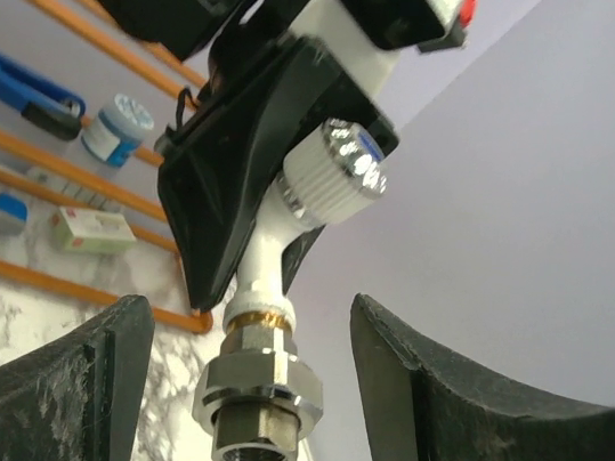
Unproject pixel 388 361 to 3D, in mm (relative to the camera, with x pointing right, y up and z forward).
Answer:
(16, -26, 100)

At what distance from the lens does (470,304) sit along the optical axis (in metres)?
0.749

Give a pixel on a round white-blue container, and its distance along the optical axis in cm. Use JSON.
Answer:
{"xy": [116, 120], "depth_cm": 58.0}

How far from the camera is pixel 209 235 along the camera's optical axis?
0.690ft

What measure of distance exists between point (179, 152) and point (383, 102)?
0.739 meters

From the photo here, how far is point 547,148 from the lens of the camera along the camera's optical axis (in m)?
0.767

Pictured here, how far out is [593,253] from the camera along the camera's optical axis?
668mm

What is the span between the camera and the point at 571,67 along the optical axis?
0.793 metres

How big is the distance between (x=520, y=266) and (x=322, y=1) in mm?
595

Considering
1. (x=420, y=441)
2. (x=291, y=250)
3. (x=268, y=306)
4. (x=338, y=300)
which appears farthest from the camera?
(x=338, y=300)

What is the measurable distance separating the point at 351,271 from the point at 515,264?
0.285 m

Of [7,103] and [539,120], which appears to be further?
[539,120]

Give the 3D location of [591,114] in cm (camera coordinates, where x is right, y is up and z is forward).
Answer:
(40.6, 16.6, 74.5)

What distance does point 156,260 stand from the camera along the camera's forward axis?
821mm

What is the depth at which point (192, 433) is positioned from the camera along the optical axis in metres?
0.633

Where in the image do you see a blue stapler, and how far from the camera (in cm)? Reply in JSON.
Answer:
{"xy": [15, 74], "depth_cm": 53.2}

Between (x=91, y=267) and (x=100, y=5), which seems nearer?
(x=100, y=5)

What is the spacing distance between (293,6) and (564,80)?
0.670m

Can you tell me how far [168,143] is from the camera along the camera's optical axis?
242 mm
